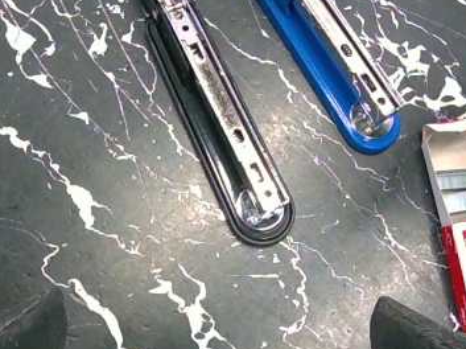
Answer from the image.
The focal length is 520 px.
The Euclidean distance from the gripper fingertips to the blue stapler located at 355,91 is 21.3 cm.
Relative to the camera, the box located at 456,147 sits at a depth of 33.7 cm.
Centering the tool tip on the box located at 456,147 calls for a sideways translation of 15.4 cm to the right.
